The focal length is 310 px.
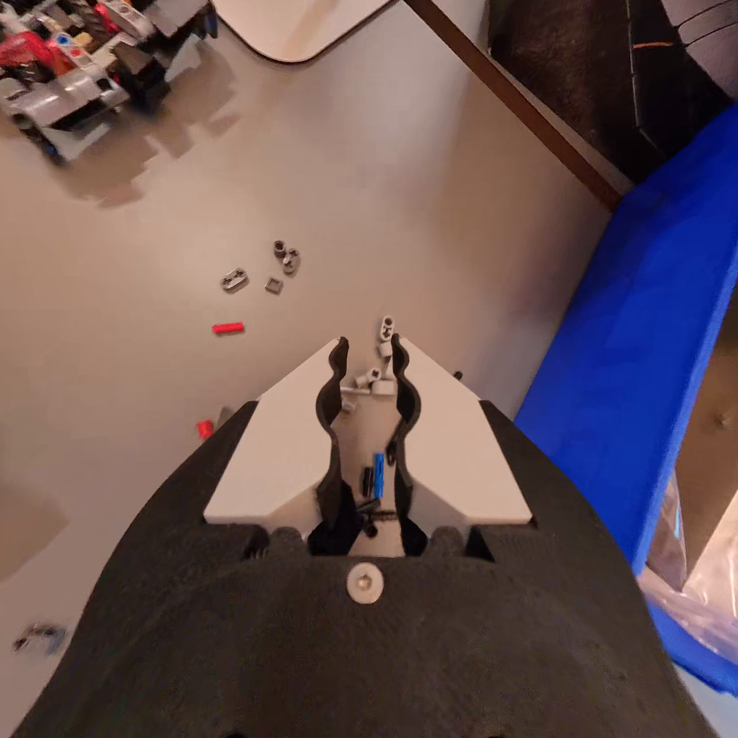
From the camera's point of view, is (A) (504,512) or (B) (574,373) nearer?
(A) (504,512)

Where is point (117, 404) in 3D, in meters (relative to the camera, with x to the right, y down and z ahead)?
(-0.128, 0.018, 0.158)

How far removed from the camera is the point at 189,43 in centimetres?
19.1

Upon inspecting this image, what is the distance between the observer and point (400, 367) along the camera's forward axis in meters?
0.120

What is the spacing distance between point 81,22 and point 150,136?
57mm

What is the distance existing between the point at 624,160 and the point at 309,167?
0.249 meters

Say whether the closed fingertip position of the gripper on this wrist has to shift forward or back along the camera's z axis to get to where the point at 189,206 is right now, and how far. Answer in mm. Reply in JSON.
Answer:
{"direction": "forward", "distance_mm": 26}

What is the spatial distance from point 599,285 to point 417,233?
0.124 m

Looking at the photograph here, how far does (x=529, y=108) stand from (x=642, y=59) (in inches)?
2.62

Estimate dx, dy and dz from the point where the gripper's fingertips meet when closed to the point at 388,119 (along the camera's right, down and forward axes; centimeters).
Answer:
(1.3, -15.8, 6.2)

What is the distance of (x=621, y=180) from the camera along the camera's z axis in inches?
9.96

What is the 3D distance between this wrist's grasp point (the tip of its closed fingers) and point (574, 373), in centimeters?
11.6

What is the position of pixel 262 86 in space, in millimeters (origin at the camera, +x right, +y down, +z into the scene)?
(-68, -181, 198)

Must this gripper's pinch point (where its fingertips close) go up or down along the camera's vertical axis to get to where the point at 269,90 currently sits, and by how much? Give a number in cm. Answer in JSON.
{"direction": "up", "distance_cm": 16.4}

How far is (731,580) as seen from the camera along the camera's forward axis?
0.553 feet

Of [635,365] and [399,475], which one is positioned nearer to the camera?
[399,475]

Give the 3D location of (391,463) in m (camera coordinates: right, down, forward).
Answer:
(0.013, 0.055, 0.181)

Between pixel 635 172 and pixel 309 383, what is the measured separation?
0.321m

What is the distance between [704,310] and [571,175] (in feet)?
0.602

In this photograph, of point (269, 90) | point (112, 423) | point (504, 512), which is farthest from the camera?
point (269, 90)

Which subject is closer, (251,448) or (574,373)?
(251,448)

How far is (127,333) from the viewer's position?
163 millimetres

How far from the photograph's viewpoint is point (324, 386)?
0.325ft

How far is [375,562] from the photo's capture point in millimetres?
52

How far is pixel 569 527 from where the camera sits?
0.061m

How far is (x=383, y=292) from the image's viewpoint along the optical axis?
0.647 ft

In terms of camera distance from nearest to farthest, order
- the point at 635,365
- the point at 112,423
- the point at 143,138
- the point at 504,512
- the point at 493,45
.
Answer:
1. the point at 504,512
2. the point at 635,365
3. the point at 112,423
4. the point at 143,138
5. the point at 493,45
